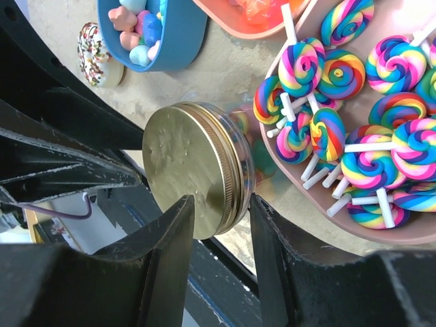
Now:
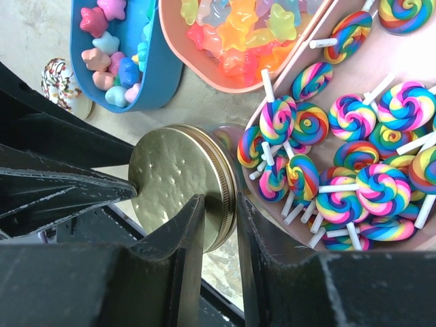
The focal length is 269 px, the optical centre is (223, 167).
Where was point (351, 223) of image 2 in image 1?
[383, 188]
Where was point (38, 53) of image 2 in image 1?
[77, 21]
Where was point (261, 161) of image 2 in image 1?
[282, 117]
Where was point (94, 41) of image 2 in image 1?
[121, 0]
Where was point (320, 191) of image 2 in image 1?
[346, 149]
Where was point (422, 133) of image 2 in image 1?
out of view
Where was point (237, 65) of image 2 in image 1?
[261, 11]
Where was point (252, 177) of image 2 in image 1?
[270, 135]
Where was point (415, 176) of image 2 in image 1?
out of view
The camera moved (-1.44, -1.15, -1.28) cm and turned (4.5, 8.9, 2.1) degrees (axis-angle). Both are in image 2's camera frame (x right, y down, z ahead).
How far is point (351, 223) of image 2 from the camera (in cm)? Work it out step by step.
In image 1: (383, 188)
Lens distortion: small
With the camera's turn undone = (383, 188) rotated by (-4.5, -8.9, -2.1) degrees = (333, 202)
Shift in y = 202 - 223 = -21 px
Pixels from centre = 202 - 167 = 35 px
Depth = (focal length * move down - pixels from centre * move ahead) / shift = (269 * (-1.15) - 35 * (-1.28)) / (-21) = (-309.35 - (-44.8)) / (-21) = -264.55 / (-21) = 12.6 cm
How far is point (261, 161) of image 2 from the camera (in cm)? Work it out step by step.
In image 1: (282, 117)
Lens distortion: small
With the camera's turn undone = (282, 117) rotated by (-4.5, -8.9, -2.1) degrees = (237, 138)
Shift in x = 237 - 261 = -24 px
Pixels from centre = 237 - 223 = 14 px
Depth = (focal length * move right - pixels from centre * move ahead) / shift = (269 * (-1.44) - 14 * (-1.28)) / (-24) = (-387.36 - (-17.92)) / (-24) = -369.44 / (-24) = 15.4 cm
